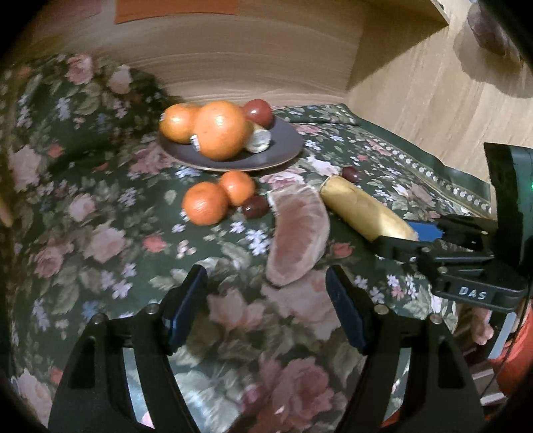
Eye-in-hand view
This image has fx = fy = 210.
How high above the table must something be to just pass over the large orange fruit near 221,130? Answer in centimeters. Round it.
7 cm

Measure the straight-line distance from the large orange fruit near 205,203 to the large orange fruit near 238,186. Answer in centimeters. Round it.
4 cm

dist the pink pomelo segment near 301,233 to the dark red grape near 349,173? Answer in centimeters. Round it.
14 cm

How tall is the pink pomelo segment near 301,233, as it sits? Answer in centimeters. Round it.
2 cm

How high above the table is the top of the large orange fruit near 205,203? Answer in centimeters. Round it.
3 cm

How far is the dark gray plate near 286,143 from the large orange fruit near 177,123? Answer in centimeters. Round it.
14 cm

